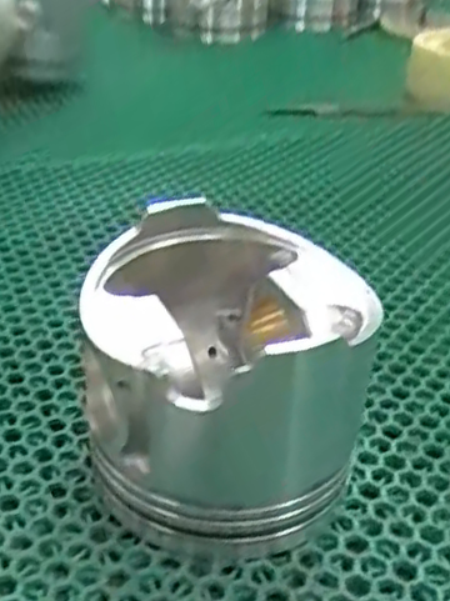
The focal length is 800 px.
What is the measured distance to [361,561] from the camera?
311 millimetres

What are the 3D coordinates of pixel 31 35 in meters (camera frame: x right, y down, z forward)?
(-0.167, -0.228, 0.702)

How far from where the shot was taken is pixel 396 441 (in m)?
0.37

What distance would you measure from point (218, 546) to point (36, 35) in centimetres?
53.9

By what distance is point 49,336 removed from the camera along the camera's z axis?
0.43m

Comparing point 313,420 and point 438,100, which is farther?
point 438,100

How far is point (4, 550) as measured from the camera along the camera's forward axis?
12.00 inches

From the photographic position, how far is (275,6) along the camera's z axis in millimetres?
967

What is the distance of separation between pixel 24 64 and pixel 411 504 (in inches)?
21.69

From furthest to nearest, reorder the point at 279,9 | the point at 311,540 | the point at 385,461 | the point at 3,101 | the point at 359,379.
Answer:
the point at 279,9 > the point at 3,101 > the point at 385,461 > the point at 311,540 > the point at 359,379

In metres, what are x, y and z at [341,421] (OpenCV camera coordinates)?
(0.042, 0.044, 0.291)

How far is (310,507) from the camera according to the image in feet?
1.01

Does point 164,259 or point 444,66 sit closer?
point 164,259

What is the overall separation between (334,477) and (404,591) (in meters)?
0.05

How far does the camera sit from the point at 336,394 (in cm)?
28.2

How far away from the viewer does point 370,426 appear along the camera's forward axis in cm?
37.9

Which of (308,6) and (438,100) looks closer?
(438,100)

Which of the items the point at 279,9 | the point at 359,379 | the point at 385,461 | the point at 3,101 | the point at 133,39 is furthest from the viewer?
the point at 279,9

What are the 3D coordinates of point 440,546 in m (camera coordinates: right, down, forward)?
(0.086, 0.098, 0.320)

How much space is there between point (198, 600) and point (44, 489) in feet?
0.28

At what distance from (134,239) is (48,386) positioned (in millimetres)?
103

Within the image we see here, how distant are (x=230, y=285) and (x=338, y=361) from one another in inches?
3.94

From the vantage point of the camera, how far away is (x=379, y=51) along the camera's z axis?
34.35 inches
